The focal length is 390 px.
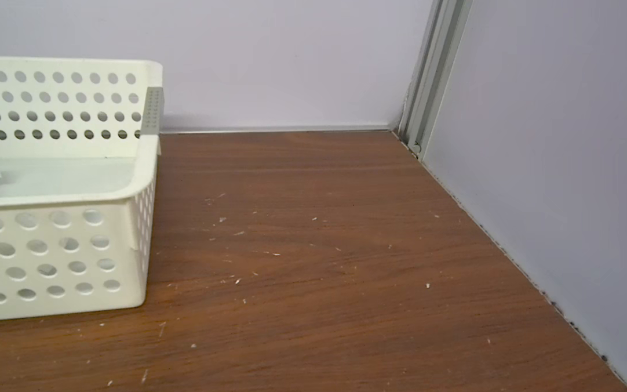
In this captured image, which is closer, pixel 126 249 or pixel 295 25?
pixel 126 249

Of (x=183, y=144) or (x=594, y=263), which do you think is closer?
(x=594, y=263)

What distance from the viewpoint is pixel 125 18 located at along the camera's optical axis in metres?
0.400

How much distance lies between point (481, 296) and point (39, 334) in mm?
298

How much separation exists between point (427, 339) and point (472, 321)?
0.133 ft

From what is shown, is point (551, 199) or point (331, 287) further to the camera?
point (551, 199)

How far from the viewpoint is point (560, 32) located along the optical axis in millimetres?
368

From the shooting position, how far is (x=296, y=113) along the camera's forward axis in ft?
1.651

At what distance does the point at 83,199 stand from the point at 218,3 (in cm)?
30.5

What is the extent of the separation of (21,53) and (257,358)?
0.388 meters

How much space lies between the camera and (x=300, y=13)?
1.482ft

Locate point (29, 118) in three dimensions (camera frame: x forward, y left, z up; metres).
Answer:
(0.325, 0.251, 0.064)

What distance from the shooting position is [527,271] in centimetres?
38.1

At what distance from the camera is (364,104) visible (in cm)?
52.5

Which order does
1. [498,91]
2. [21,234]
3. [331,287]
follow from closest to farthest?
[21,234] < [331,287] < [498,91]

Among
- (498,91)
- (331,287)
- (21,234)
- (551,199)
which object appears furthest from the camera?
(498,91)

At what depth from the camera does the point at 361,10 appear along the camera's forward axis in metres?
0.470

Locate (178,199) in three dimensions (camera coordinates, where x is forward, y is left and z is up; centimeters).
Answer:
(34.8, 12.4, -0.4)

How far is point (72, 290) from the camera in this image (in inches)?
8.06

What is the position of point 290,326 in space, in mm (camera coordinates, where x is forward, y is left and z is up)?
(242, 15, -79)

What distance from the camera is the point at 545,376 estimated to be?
0.799 feet

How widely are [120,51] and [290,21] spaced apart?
0.607 ft

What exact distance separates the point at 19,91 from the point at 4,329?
202 mm
